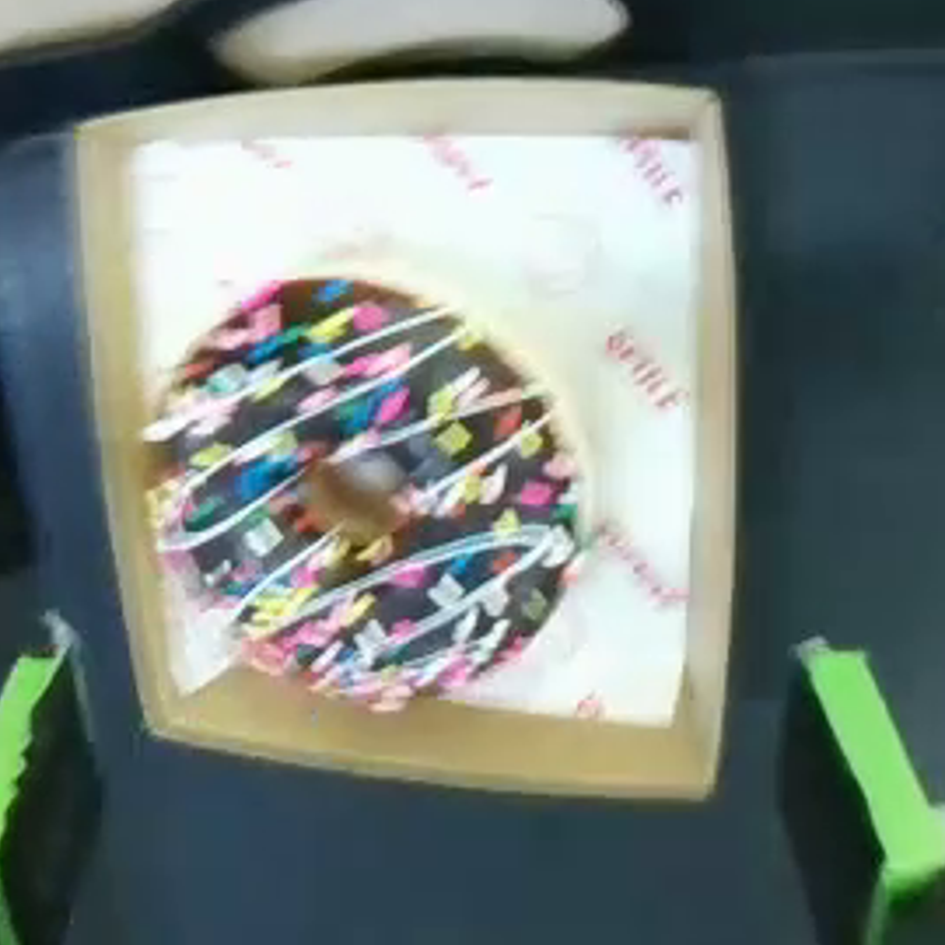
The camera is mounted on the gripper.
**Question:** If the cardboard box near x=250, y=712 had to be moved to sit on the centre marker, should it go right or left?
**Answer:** right

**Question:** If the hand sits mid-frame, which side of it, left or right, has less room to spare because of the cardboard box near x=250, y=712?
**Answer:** left

